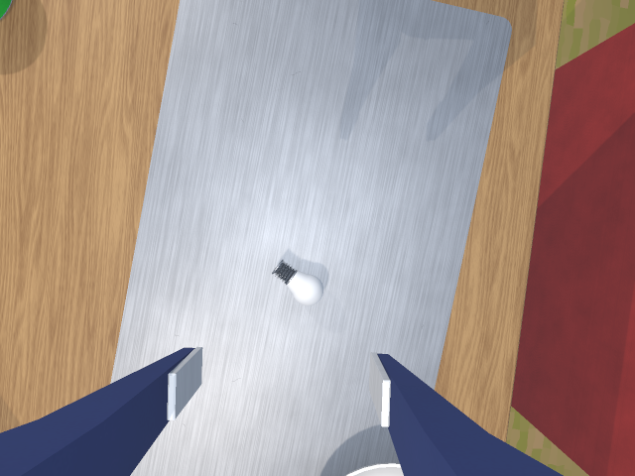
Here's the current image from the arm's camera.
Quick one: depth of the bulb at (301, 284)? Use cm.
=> Roughly 33.7 centimeters.
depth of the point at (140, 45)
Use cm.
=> I'd say 34.6 centimeters.
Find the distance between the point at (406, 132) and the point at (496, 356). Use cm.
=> approx 23.4 centimeters
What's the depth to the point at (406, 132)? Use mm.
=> Close to 359 millimeters.
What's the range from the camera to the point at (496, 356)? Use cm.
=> Looks like 37.4 centimeters.
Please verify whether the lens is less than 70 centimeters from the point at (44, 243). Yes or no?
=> Yes
